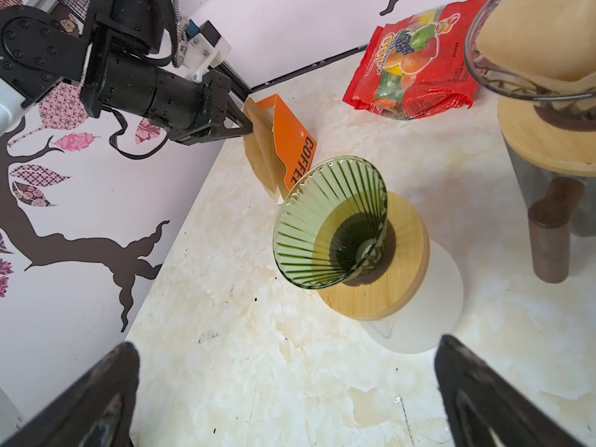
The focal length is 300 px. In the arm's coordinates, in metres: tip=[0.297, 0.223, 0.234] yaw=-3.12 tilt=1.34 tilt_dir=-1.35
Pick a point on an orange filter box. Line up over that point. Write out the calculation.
Orange filter box: pixel (281, 144)
Spot straight below the gripper: (486, 440)
Error right in the picture ~ -0.113 m
Error up in the picture ~ 0.327 m
Picture right, in the arm's axes = (cos(yaw), sin(yaw)) = (cos(-3.12), sin(-3.12)) = (-1.000, -0.022)
Picture up, in the arm's axes = (-sin(yaw), cos(yaw)) = (0.022, -1.000)
Move = error right * picture right + error up * picture up = -0.113 * (-1.000, -0.022) + 0.327 * (0.022, -1.000) = (0.120, -0.325) m
New position = tip + move = (0.297, 0.223) + (0.120, -0.325) = (0.417, -0.102) m
Length of the move = sqrt(0.120**2 + (-0.325)**2) = 0.346 m
Lined up before moving (within 0.02 m)? 0.346 >= 0.02, so no
